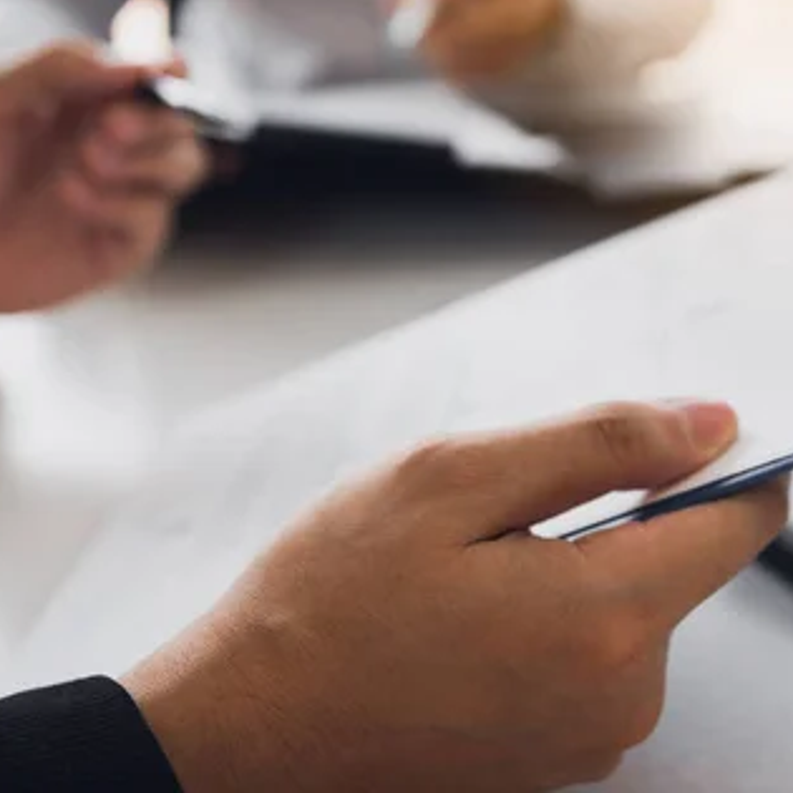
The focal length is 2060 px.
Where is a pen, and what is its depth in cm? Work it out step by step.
Location: (197, 109)
Edge pixels: (144, 84), (247, 139)
Size in the image = √((247 − 144)² + (139 − 84)²) = 117 px
Physical size ≈ 4.6 cm
Depth = focal length × physical size ÷ size in the image = 2060 × 4.6 ÷ 117 = 81.0 cm
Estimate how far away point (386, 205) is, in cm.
87.5
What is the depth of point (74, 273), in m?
0.82
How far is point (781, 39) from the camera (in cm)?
120.0
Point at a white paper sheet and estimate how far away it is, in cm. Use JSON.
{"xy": [565, 351], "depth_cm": 64.9}
